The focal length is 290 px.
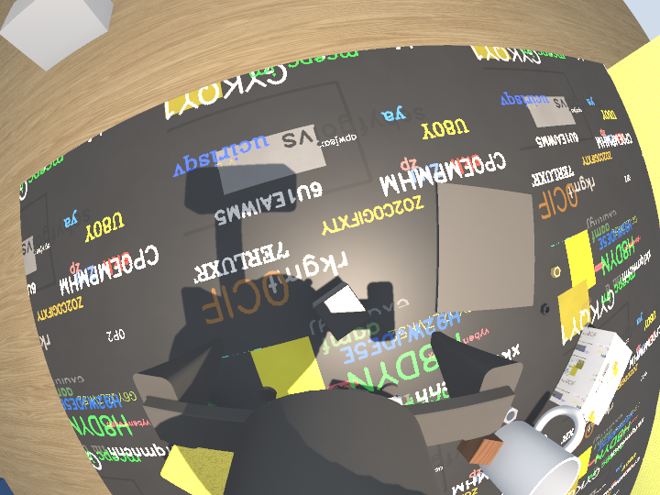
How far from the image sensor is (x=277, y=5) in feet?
3.17

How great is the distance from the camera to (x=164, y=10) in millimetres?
932

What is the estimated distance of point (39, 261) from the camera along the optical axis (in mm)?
193

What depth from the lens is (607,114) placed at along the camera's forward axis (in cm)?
25.0

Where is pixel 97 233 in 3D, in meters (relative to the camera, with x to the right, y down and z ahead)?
(-0.203, -0.012, 0.200)

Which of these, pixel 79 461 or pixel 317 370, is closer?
pixel 317 370

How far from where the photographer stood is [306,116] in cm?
21.8

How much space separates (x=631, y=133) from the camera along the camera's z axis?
0.25 meters

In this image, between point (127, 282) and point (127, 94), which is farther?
point (127, 94)

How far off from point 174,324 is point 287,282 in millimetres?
97

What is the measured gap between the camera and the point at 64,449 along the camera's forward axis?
0.78 meters

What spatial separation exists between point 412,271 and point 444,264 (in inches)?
1.04

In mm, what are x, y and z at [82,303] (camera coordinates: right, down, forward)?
(-224, 51, 196)

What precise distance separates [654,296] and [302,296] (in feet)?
1.69

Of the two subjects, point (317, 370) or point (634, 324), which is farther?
point (634, 324)

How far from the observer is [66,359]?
0.19 metres

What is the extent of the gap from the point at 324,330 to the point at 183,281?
4.44 inches

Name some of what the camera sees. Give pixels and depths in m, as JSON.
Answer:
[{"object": "nut", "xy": [511, 415], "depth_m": 0.212}, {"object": "box", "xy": [593, 373], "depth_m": 0.185}, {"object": "block", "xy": [480, 449], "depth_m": 0.187}, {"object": "cube", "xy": [341, 311], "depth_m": 0.185}, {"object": "tile", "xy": [483, 248], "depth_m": 0.218}, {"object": "mug", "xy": [535, 457], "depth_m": 0.156}]
